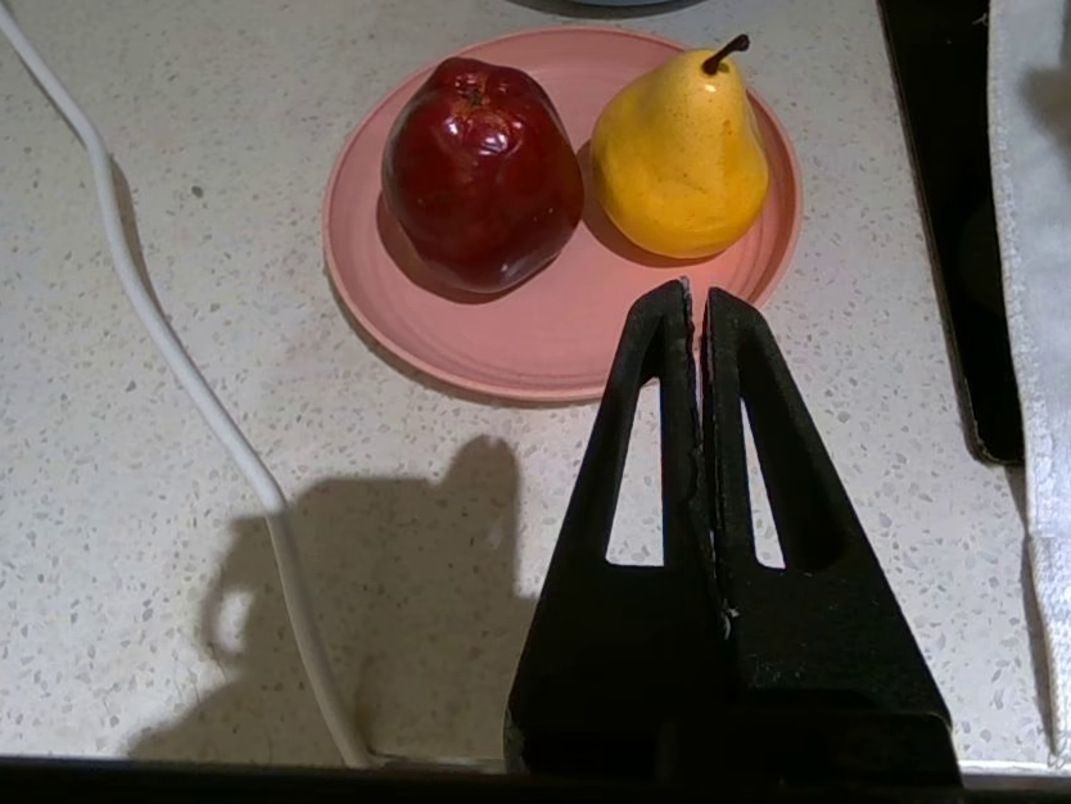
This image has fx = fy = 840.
- If the arm was aimed at the red apple but stopped at the yellow pear, on which side of its target did it miss, right or left?
- right
- To reach the red apple starting at the yellow pear, which would be the wrong way to move in the image, right or left?
- right
